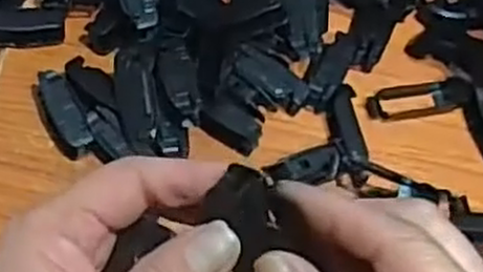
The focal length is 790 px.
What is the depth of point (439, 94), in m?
0.435
